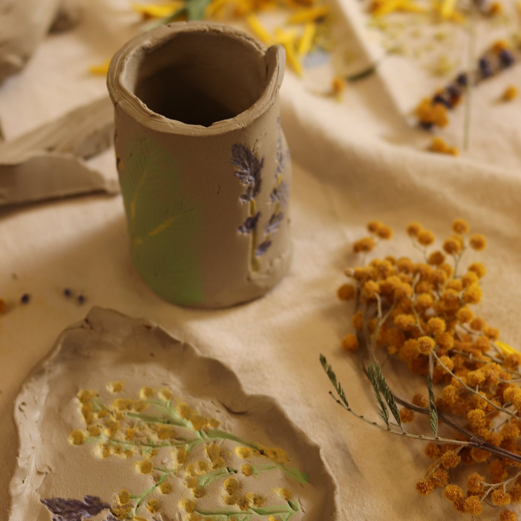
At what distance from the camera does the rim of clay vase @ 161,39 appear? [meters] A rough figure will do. About 0.34 m.
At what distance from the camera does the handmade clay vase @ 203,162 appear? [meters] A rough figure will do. About 0.32 m.
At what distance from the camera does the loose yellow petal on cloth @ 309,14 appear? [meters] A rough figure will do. About 0.50 m.
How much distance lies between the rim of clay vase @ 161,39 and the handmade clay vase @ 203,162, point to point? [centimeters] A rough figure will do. Just about 5 cm.
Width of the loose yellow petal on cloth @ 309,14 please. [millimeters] That'd be about 7 mm.
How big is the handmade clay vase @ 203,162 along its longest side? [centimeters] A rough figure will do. around 11 cm
